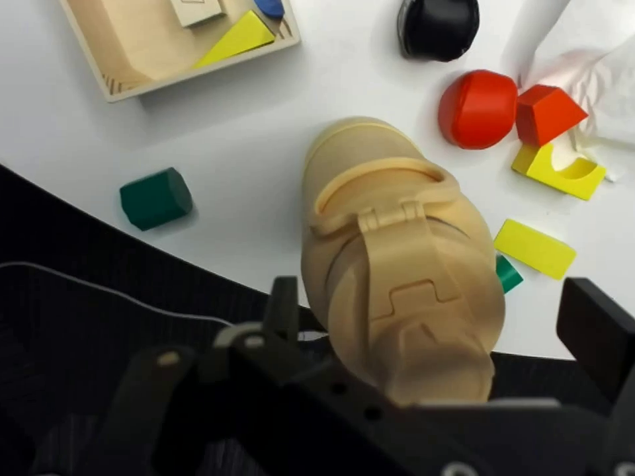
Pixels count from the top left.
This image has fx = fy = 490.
- Find a red block and give the pixel. Answer in JSON.
- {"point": [479, 109]}
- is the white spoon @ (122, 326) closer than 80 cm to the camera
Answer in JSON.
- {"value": null}
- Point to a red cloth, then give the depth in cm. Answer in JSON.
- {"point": null, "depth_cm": null}
